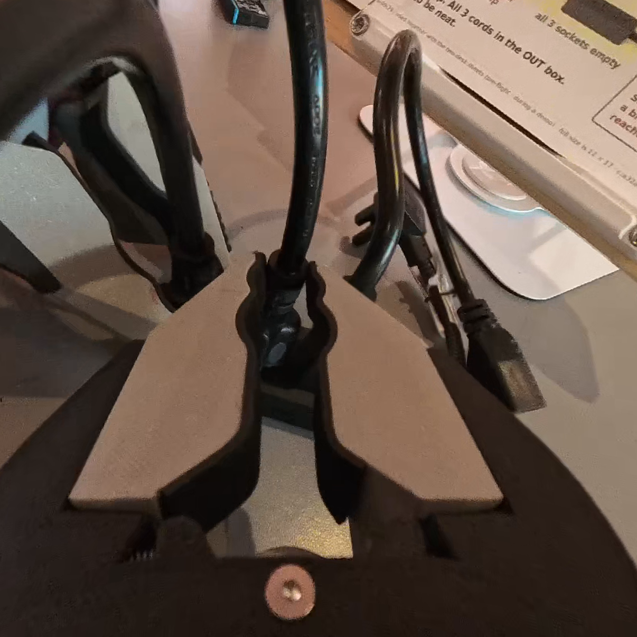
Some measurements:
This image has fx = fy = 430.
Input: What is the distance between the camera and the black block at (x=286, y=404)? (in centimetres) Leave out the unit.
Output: 18.5
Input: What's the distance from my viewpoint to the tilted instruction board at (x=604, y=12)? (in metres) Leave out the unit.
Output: 0.217
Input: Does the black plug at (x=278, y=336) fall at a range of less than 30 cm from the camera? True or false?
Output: True
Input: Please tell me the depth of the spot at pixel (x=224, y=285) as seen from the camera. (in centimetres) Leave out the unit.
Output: 11.4
